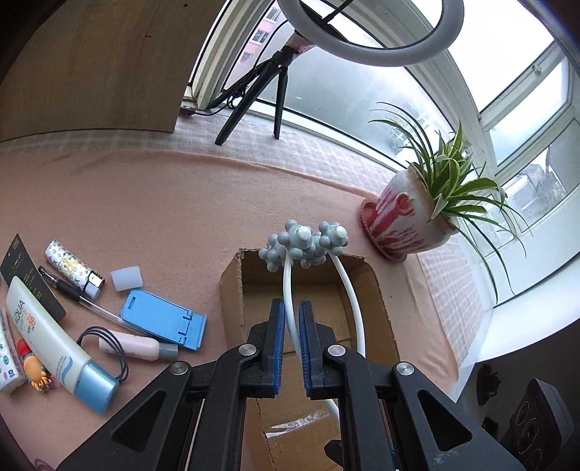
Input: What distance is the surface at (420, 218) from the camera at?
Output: 311 millimetres
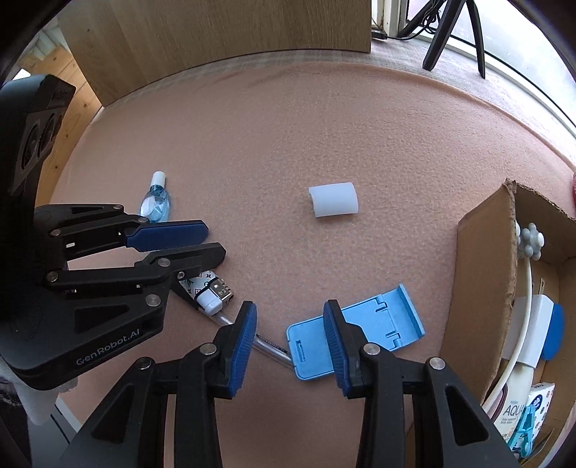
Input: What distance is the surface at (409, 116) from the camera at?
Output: 157 millimetres
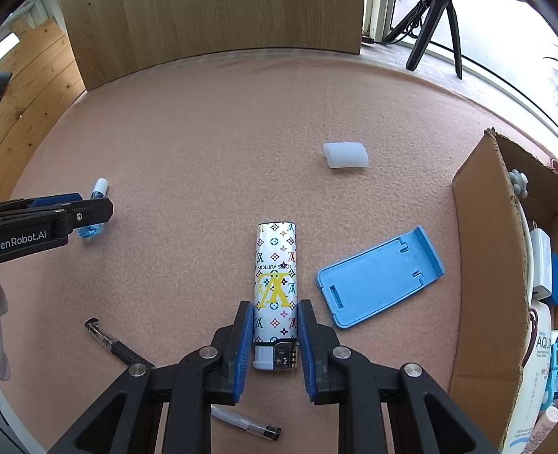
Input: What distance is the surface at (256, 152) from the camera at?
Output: 177 millimetres
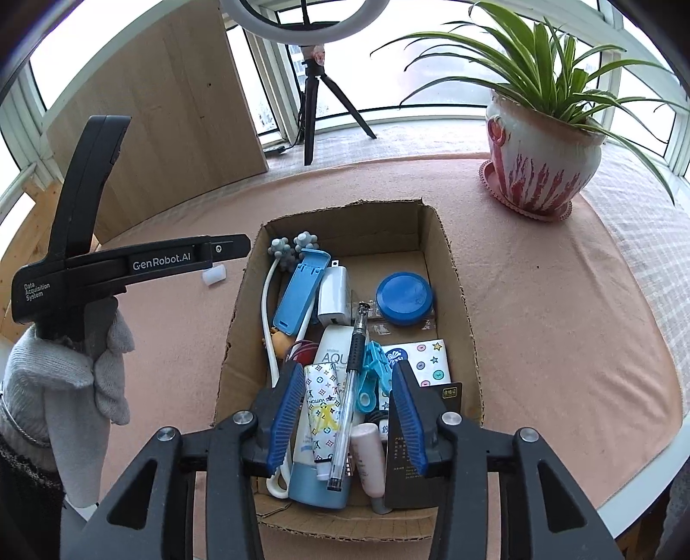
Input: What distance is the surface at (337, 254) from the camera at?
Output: 284 millimetres
